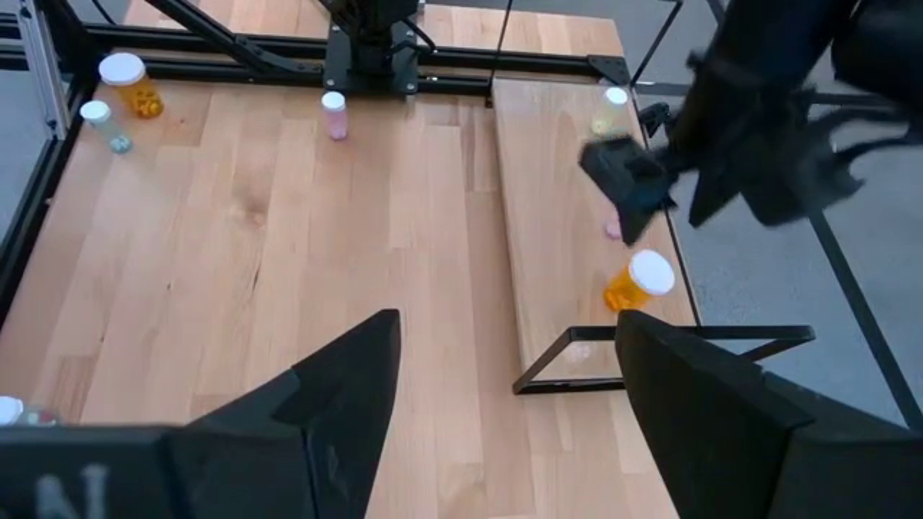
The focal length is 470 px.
**Question:** Suppose the white cap @ 649,267 gets bumped rightward in the photo. Does that move it toward the centre?
**Answer:** No

**Question:** If the picture were reflected across its vertical centre line, is the white cap @ 649,267 then to the right or left of the small bottle @ 94,110?
**Answer:** Left

**Question:** If the small bottle @ 94,110 were slid sideways to the nearer side edge of the photo, which edge would it reach, left or right?
**Answer:** Left

